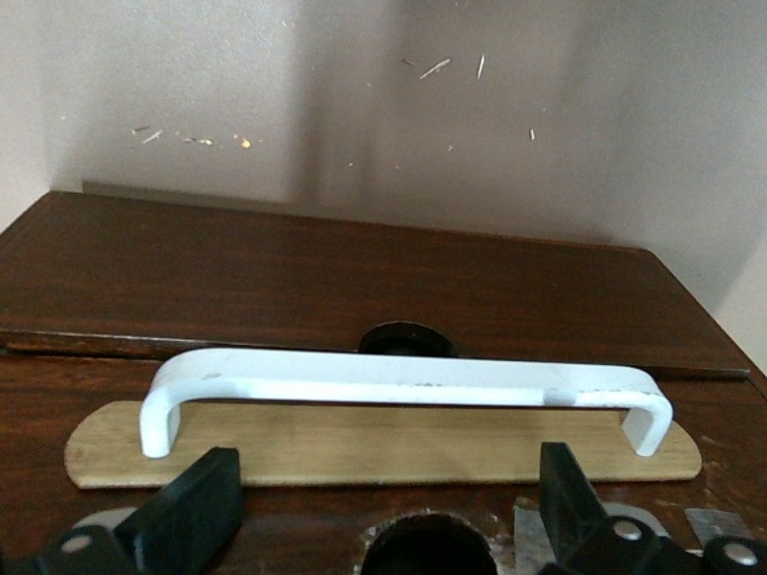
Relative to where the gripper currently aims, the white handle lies 43 millimeters to the left and 34 millimeters up.
